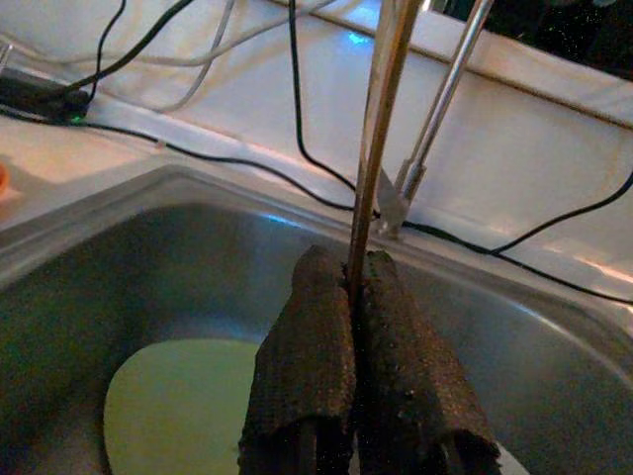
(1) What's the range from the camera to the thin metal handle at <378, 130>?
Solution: 6.8 centimetres
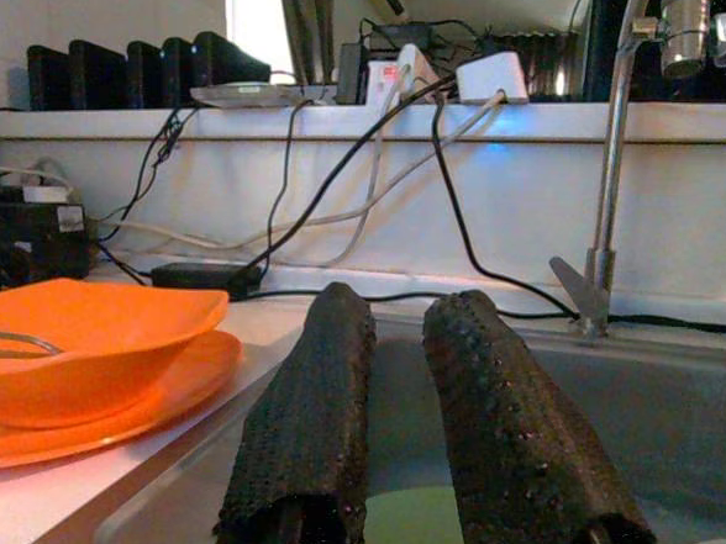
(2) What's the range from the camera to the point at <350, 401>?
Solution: 6.8 centimetres
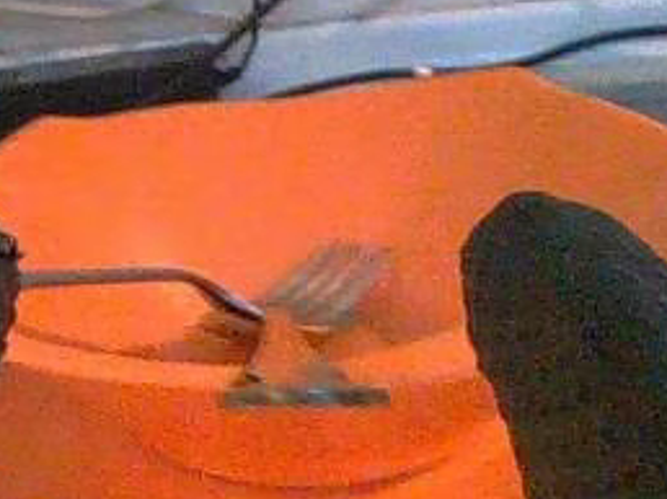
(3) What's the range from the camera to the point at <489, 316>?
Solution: 10.6 centimetres
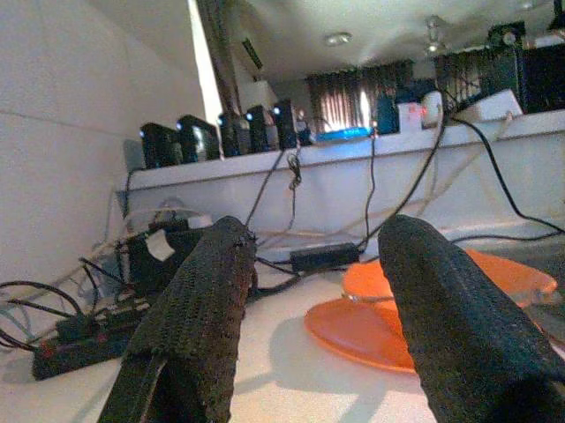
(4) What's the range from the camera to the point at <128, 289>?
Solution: 64.8 centimetres
